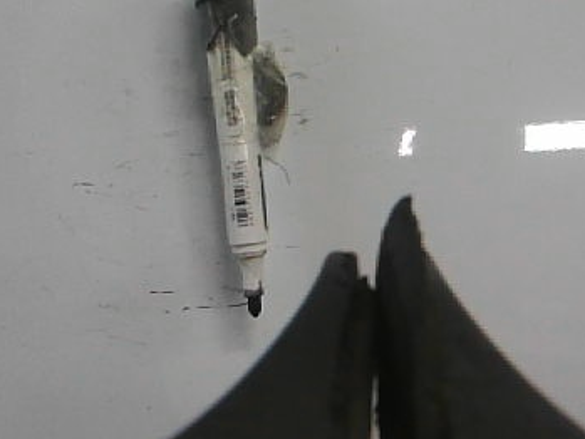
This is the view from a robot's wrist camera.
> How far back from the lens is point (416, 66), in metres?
0.321
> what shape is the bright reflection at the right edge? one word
rectangle
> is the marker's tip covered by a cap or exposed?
exposed, no cap on it
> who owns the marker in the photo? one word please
unknown
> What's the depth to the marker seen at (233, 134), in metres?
0.299
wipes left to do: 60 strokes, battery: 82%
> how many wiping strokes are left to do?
there are 60 strokes left to do.
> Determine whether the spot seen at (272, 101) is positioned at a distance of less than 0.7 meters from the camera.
yep
